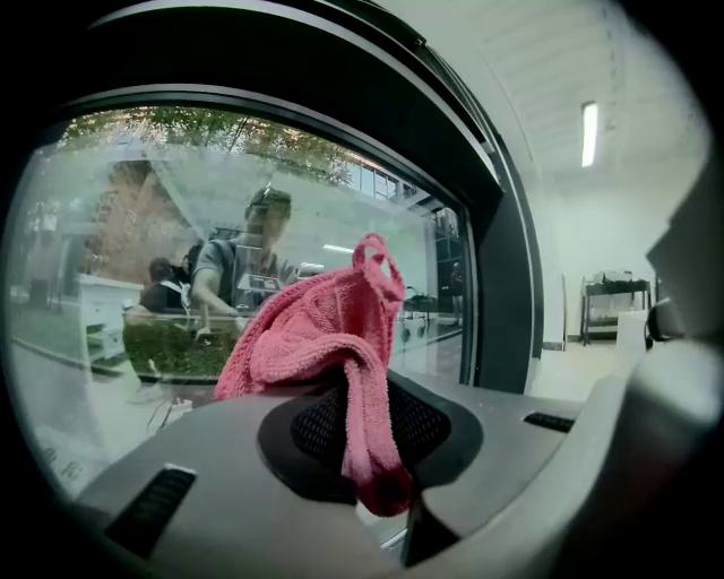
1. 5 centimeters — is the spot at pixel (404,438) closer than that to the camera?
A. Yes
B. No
B
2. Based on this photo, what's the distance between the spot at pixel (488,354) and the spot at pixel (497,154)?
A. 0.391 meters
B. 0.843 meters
A
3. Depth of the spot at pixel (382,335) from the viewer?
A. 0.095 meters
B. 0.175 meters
A
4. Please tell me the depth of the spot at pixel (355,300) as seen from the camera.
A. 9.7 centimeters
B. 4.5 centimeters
A
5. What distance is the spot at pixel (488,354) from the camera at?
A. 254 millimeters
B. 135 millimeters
A
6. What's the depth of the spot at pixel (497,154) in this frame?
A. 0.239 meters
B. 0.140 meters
A
